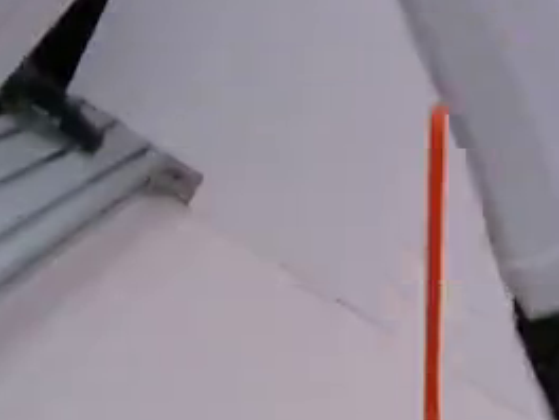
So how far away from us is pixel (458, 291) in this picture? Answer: Roughly 32.6 inches from the viewpoint.
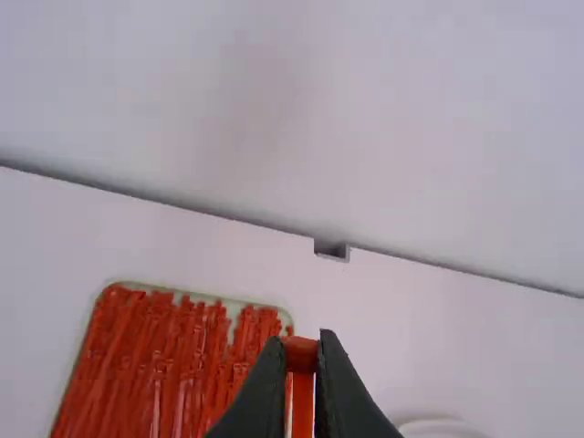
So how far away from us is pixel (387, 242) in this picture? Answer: Roughly 25.2 inches from the viewpoint.
